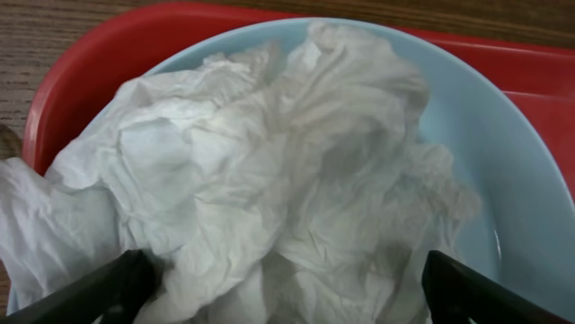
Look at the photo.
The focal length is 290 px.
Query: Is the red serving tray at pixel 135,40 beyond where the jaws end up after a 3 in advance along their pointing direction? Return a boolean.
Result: false
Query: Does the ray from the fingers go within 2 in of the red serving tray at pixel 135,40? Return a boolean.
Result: false
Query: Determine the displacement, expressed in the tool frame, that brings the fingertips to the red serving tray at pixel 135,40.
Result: left 1.9 in / up 2.6 in / forward 1.3 in
